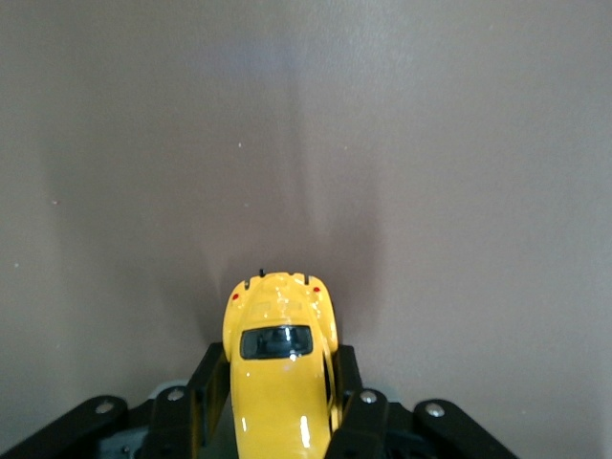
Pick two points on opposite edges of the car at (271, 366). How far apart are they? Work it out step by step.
Actual size ≈ 4.1 cm
Endpoints: (229, 368), (337, 363)
Size in the image = sqrt((337 - 229)^2 + (368 - 363)^2) = 108 px
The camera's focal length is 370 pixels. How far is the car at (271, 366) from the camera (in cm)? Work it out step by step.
Depth = focal length * actual size / size in the image = 370 * 4.1 / 108 = 14.0 cm
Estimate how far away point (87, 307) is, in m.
0.16
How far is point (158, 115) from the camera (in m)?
0.15
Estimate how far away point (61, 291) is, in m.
0.16
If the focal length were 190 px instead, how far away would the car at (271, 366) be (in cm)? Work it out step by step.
Depth = focal length * actual size / size in the image = 190 * 4.1 / 108 = 7.2 cm
